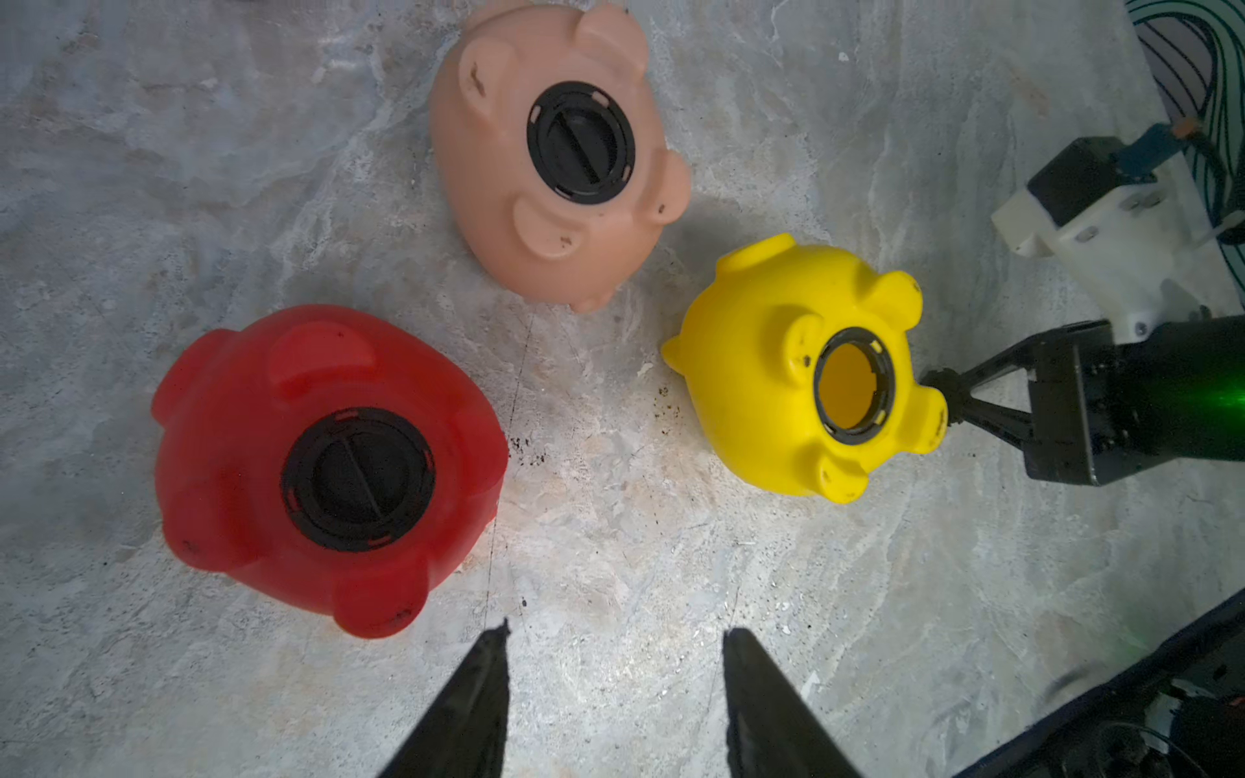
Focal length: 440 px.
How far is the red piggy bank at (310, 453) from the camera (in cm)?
14.6
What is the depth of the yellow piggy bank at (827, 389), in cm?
18.6
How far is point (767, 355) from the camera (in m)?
0.178
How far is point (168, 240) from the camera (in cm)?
22.7
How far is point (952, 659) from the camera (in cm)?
28.0
